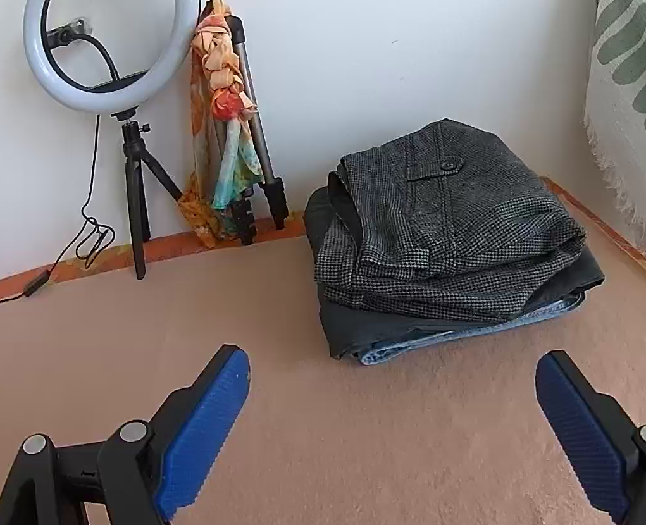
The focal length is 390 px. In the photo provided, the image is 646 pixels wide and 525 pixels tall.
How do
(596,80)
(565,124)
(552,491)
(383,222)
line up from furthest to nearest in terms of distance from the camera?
(565,124), (596,80), (383,222), (552,491)

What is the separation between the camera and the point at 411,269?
28.9 centimetres

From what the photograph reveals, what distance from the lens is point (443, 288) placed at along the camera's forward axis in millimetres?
283

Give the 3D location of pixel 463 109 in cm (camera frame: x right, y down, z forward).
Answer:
(20.1, -22.7, 51.7)

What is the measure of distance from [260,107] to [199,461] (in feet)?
1.62

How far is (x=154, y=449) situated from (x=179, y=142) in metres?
0.53

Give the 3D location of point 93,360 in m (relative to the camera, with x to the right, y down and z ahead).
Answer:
(-0.267, 0.112, 0.383)

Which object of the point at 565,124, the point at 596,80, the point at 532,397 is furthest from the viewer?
the point at 565,124

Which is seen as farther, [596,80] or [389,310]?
[596,80]

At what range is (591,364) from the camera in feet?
0.90

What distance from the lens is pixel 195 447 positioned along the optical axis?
0.08 m

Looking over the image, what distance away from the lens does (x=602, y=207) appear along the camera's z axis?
62.5 centimetres

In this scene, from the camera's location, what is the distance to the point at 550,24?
435mm

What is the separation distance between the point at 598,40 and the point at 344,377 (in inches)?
21.69

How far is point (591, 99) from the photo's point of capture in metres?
0.44

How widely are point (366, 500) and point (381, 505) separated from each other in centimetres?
1.1

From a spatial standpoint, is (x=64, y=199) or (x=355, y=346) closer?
(x=355, y=346)

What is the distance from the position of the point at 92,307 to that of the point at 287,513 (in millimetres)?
388

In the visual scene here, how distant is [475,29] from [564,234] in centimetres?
35.3

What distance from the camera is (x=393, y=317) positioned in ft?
0.96

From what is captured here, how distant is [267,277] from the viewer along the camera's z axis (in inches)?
18.17

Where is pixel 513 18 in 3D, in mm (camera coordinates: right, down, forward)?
(262, -357, 435)

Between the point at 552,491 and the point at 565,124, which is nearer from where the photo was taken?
the point at 552,491
